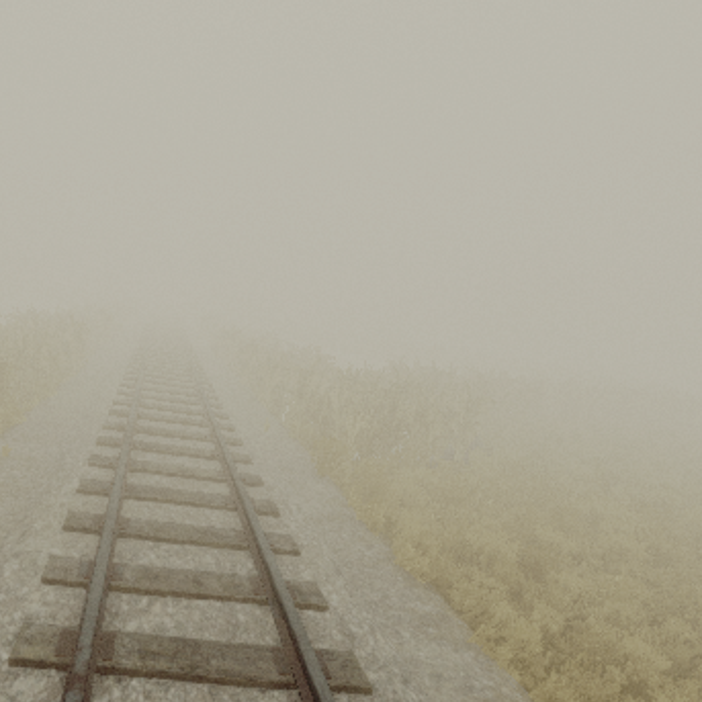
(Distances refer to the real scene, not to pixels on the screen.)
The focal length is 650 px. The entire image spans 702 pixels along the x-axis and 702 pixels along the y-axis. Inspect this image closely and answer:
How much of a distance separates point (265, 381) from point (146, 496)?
35.5 feet

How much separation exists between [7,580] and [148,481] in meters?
3.40

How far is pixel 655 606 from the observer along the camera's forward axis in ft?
28.3

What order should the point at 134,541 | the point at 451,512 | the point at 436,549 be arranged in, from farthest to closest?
the point at 451,512 > the point at 436,549 > the point at 134,541

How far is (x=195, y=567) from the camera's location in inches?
231

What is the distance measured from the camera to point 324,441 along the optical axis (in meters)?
11.1

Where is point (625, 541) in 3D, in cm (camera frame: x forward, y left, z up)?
(1036, -397, -293)

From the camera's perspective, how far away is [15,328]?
58.6ft

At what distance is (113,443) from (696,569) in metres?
9.00

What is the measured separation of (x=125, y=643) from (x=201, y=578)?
4.51 feet

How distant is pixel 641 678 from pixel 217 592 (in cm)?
427

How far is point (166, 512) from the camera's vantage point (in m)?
7.22

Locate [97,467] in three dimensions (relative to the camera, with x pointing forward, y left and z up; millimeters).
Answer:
(8390, 3485, -1610)

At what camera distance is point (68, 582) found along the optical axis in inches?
193

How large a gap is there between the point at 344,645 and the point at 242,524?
2.44 m

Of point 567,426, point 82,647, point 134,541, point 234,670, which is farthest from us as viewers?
point 567,426

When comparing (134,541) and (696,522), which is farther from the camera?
(696,522)

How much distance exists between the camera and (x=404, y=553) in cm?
778

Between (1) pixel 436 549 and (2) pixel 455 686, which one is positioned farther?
(1) pixel 436 549

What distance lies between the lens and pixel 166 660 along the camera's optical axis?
412 centimetres

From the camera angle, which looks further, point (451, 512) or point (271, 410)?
point (271, 410)
